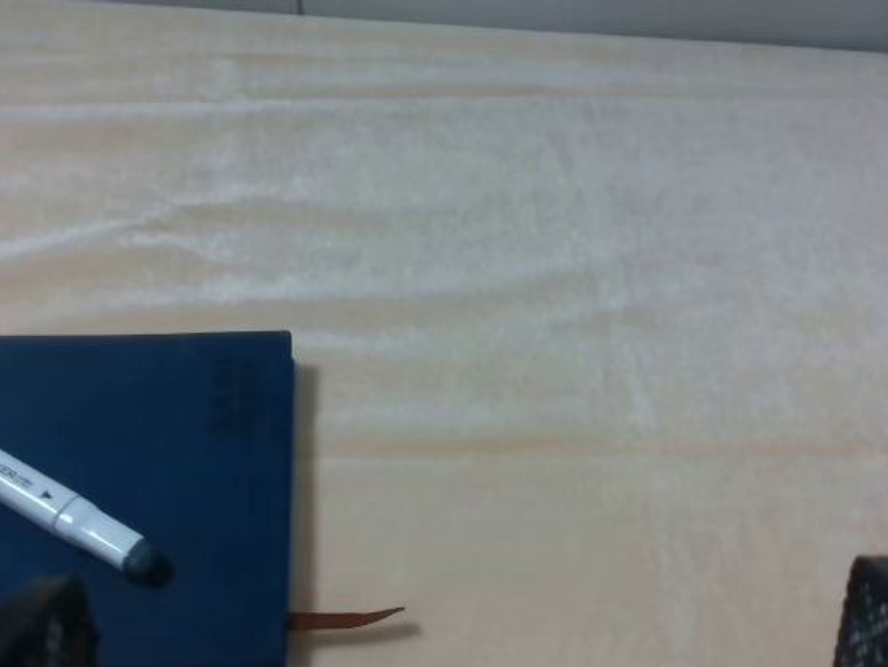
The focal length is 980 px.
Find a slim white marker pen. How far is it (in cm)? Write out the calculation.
Position in the image: (32, 494)
Endpoints: (21, 513), (43, 476)
Span in pixels = sqrt((43 - 21)^2 + (513 - 476)^2) = 43 px
Real span: about 1.6 cm
Depth = focal length * real span / span in pixels = 980 * 1.6 / 43 = 36.5 cm
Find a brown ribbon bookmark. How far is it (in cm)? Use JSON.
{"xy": [299, 622], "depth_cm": 36.8}
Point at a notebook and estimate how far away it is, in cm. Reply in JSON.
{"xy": [167, 429], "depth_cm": 40.8}
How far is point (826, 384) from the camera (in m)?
0.47
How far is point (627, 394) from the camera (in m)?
0.46
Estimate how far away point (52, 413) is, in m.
0.41
